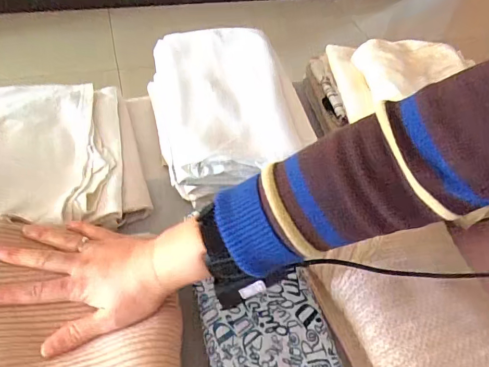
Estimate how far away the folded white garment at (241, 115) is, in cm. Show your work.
Edge pixels: (171, 33), (240, 182)
Actual size ≈ 22.9 cm
Apparent size = √((240 − 171)² + (182 − 33)²) = 164 px
Focal length ≈ 390 px
Distance = focal length × actual size ÷ apparent size = 390 × 22.9 ÷ 164 = 54.5 cm
